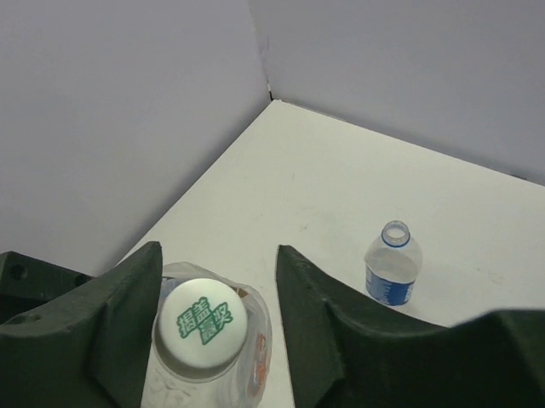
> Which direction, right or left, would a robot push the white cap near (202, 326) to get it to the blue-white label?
Right
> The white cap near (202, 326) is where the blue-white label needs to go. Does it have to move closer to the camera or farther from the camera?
Closer
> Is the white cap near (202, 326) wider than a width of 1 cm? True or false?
True
